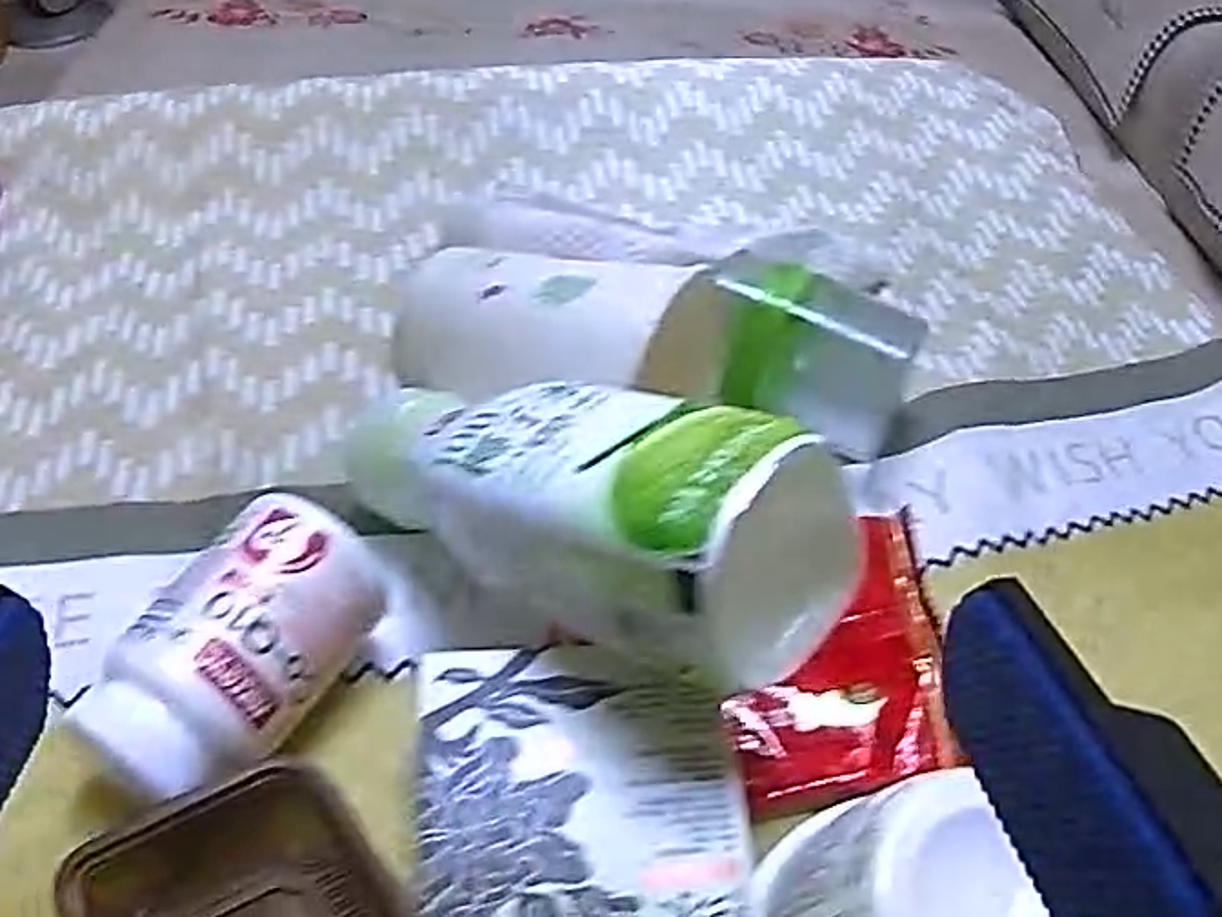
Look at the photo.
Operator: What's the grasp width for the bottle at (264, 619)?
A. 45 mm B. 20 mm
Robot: A. 45 mm
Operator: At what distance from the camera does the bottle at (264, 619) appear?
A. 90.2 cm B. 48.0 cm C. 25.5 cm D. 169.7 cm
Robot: C. 25.5 cm
